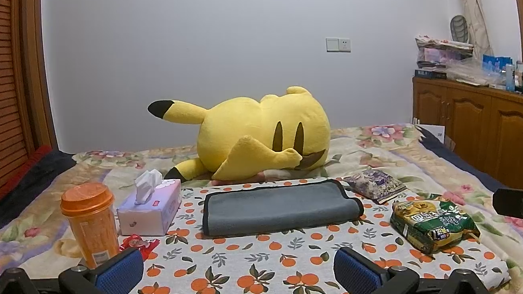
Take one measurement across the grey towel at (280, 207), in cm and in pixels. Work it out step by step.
Real size ≈ 30.1 cm
Edges: (203, 216), (358, 199)
Size in the image = √((358 - 203)² + (216 - 199)²) = 156 px
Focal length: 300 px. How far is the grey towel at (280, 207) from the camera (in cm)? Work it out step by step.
Depth = focal length · real size / size in the image = 300 · 30.1 / 156 = 57.9 cm
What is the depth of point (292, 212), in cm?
54.3
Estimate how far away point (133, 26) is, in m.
1.622
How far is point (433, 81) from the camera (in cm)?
157.8
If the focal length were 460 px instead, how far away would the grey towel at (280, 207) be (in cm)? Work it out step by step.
Depth = focal length · real size / size in the image = 460 · 30.1 / 156 = 88.8 cm
